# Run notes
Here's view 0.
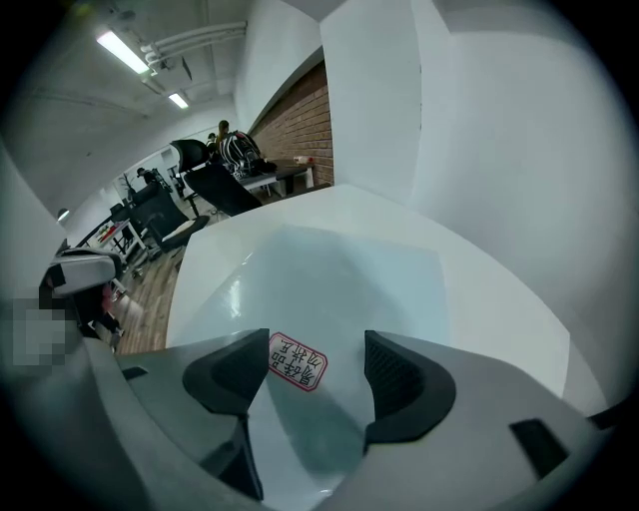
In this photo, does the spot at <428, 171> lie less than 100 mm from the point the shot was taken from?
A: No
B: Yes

A: No

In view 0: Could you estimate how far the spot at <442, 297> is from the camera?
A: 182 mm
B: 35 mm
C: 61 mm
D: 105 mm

A: 182 mm

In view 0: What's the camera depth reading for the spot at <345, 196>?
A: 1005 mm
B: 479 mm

B: 479 mm

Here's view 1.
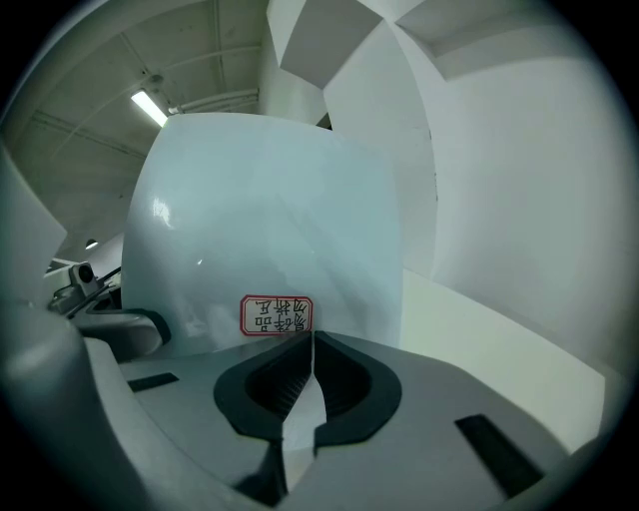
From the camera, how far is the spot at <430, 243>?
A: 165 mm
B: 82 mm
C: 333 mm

C: 333 mm

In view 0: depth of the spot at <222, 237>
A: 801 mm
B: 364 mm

B: 364 mm

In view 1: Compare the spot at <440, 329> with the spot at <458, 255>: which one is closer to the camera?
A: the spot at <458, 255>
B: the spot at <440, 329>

B: the spot at <440, 329>

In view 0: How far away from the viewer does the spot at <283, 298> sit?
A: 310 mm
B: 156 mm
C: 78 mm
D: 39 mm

B: 156 mm

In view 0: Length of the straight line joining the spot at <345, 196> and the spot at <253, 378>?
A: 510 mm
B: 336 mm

A: 510 mm

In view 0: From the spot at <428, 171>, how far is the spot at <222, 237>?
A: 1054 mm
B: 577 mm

B: 577 mm

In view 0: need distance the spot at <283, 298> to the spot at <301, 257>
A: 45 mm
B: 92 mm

B: 92 mm

